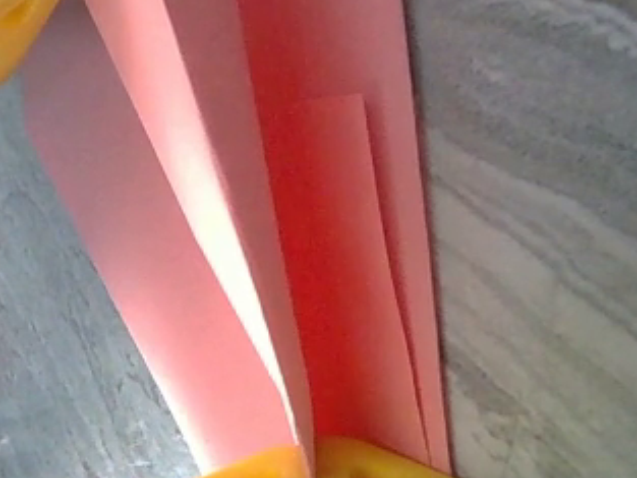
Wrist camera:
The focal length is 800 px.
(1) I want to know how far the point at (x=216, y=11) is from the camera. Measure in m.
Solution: It's roughly 0.086m from the lens.
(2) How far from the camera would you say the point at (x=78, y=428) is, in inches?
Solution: Around 6.9in.
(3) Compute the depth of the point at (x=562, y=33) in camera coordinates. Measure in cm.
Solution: 6.5cm from the camera.
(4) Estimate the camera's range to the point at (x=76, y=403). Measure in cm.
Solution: The camera is 17.2cm from the point at (x=76, y=403).
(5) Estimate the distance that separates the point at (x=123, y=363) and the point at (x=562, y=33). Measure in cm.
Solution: Approximately 10.8cm.
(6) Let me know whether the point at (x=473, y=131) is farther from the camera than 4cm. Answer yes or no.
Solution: yes
